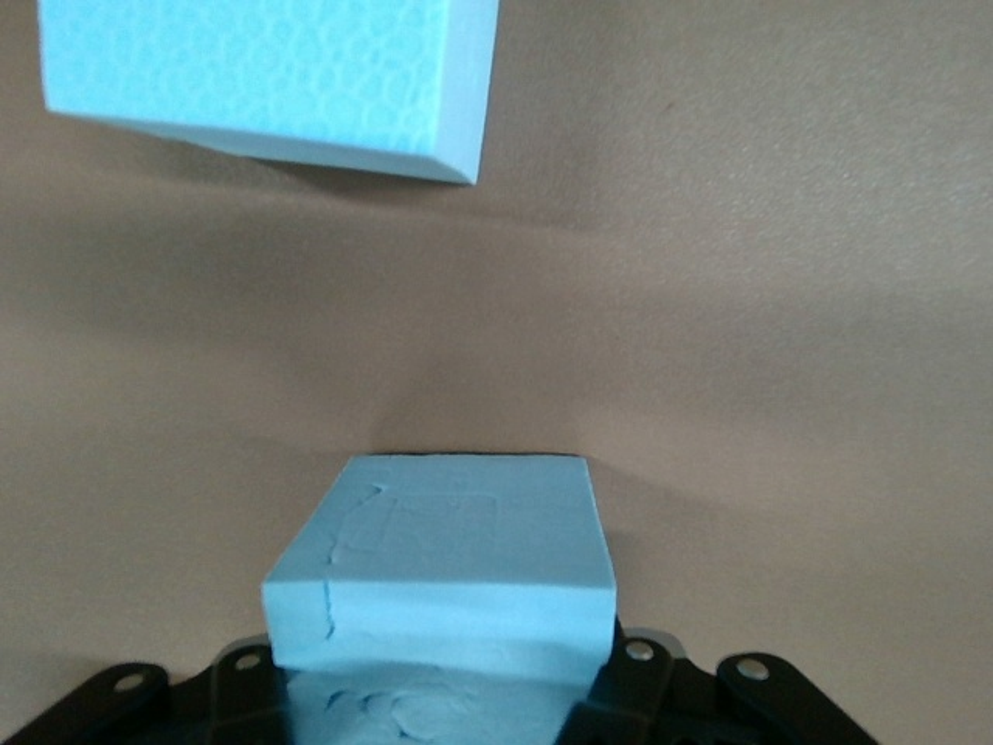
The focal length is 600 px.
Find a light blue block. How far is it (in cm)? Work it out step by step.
Pixel: (450, 562)
Endpoints: (281, 557), (611, 572)
Size in the image = √((611 - 281)² + (572 - 557)²) = 330 px
True size ≈ 5.8 cm
Depth = focal length · true size / size in the image = 600 · 5.8 / 330 = 10.5 cm
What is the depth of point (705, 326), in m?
0.149
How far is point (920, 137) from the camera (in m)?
0.135
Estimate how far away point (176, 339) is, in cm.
15.9
